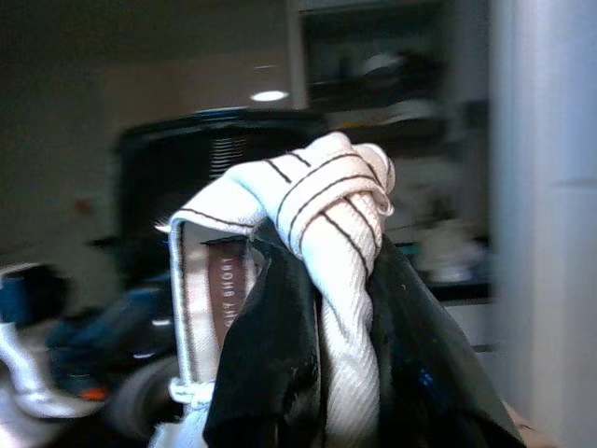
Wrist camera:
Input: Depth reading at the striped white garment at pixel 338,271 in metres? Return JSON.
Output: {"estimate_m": 0.065}
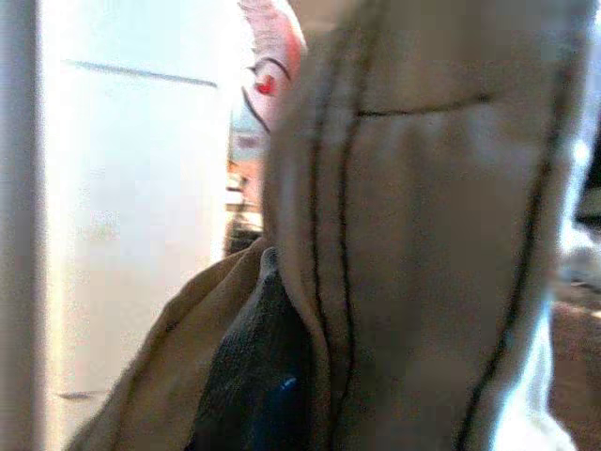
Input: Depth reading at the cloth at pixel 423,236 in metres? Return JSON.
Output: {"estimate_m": 0.064}
